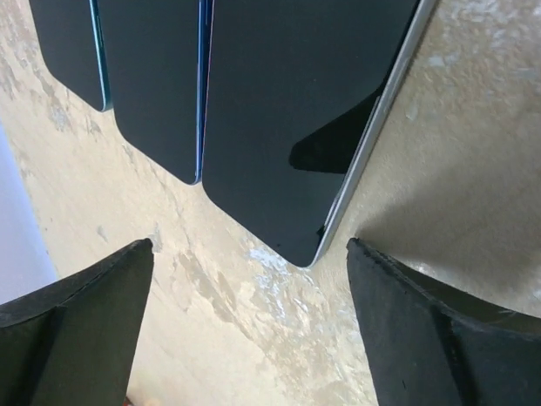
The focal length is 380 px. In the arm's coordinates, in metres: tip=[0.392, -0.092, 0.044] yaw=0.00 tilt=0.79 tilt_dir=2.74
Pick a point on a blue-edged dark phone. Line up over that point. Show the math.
Blue-edged dark phone: pixel (152, 17)
Going straight down, the gripper lands at: (290, 237)
Error right in the image ~ -0.073 m
Error up in the image ~ 0.084 m
Image right, in the arm's axes = (cos(yaw), sin(yaw)) = (cos(0.00), sin(0.00)) = (1.000, 0.000)
Image up, in the arm's axes = (-sin(yaw), cos(yaw)) = (0.000, 1.000)
Move = error right * image right + error up * image up = -0.073 * (1.000, 0.000) + 0.084 * (0.000, 1.000) = (-0.073, 0.084) m
New position = tip + move = (0.392, -0.092) + (-0.073, 0.084) = (0.319, -0.008) m
Distance to move = sqrt((-0.073)**2 + 0.084**2) = 0.111 m
Lined up already (within 0.02 m)? 0.111 >= 0.02, so no
